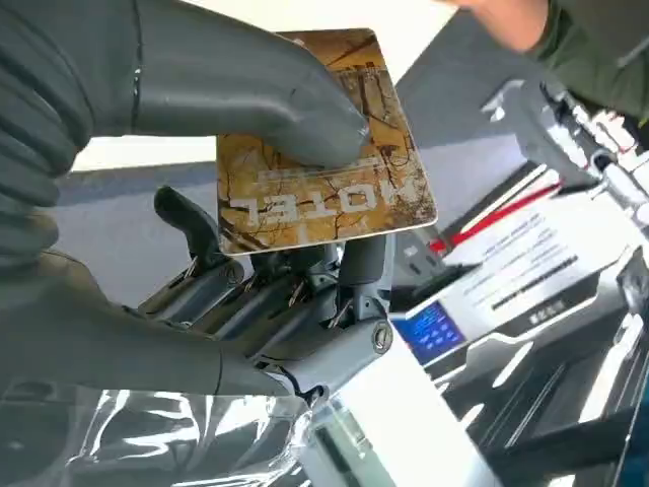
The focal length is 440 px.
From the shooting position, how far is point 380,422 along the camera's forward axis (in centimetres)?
336.2

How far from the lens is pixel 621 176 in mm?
1854

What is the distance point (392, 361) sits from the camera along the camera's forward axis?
3.65 meters

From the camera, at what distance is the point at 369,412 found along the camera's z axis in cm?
337.3

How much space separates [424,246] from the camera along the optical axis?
1.59 m

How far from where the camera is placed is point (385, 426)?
3361 millimetres

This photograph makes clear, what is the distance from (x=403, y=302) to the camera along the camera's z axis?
1397 mm
